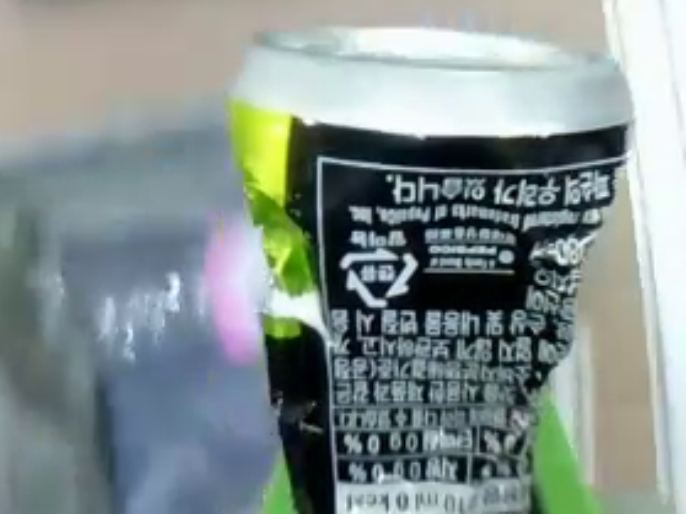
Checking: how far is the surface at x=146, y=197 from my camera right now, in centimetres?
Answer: roughly 39.4 cm
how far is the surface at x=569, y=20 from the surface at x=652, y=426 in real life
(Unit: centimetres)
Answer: roughly 19.1 cm
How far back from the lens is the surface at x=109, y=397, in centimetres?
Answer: roughly 41.3 cm
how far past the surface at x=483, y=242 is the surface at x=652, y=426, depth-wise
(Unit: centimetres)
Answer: roughly 28.6 cm
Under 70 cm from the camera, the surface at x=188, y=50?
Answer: yes
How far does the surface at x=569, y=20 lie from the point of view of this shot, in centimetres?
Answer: roughly 38.9 cm
